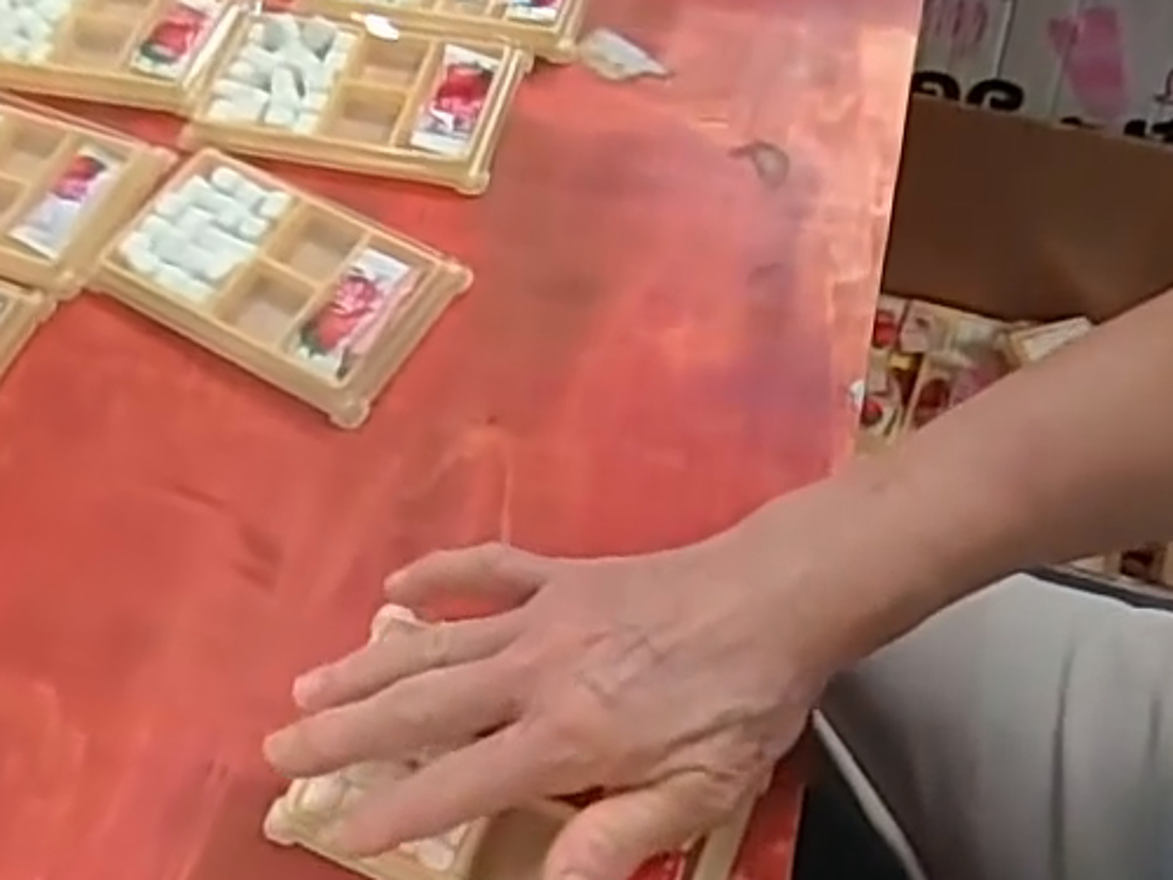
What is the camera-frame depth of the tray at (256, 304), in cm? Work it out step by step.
Edges: (144, 203), (411, 351)
Real size across the line of sight ≈ 12.1 cm
Size in pixels = √((411 − 144)² + (351 − 203)²) = 305 px
Focal length ≈ 1330 px
Depth = focal length × real size / size in pixels = 1330 × 12.1 / 305 = 52.8 cm
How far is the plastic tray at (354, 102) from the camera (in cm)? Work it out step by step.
Edges: (212, 71), (504, 122)
Real size across the line of sight ≈ 12.8 cm
Size in pixels = √((504 − 212)² + (122 − 71)²) = 296 px
Depth = focal length × real size / size in pixels = 1330 × 12.8 / 296 = 57.5 cm
